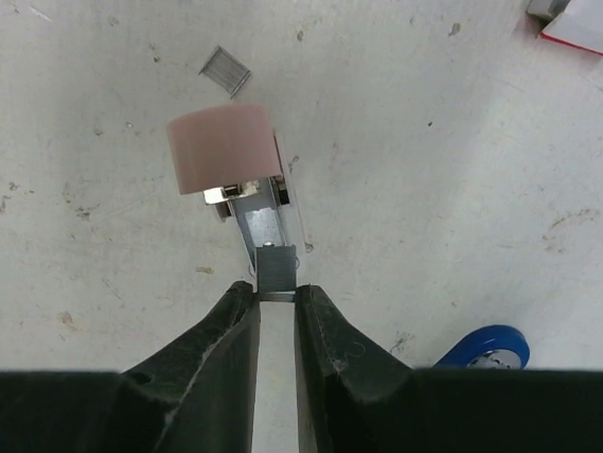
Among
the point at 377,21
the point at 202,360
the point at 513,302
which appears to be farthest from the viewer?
the point at 513,302

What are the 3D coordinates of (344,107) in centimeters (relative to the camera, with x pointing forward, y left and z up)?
(16.0, -1.5, 4.1)

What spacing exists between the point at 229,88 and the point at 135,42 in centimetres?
3.2

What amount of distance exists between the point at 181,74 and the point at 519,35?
112 mm

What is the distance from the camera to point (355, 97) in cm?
15.9

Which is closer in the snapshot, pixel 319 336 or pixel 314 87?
pixel 319 336

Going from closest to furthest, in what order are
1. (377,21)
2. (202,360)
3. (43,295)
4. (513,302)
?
1. (202,360)
2. (377,21)
3. (43,295)
4. (513,302)

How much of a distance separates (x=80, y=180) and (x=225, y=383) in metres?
0.125

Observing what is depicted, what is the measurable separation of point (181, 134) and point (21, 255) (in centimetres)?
12.4

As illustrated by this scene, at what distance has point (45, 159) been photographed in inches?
6.19

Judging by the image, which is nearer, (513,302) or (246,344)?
(246,344)

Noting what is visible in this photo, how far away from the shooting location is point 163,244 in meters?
0.181

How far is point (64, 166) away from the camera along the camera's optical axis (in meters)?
0.159

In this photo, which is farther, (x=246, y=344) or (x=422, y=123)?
(x=422, y=123)

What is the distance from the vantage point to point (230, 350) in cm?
8.5

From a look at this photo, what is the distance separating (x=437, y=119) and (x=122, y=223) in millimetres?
123

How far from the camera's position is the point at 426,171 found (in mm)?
177

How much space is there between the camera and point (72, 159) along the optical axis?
6.24 inches

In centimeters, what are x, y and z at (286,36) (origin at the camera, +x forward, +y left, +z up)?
(14.6, 0.5, 6.0)

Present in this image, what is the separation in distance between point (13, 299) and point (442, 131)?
0.604ft

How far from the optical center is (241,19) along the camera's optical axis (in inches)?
5.58

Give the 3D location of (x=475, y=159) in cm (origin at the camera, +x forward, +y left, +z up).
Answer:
(17.7, -6.6, 2.5)

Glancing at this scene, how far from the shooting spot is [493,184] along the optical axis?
183mm
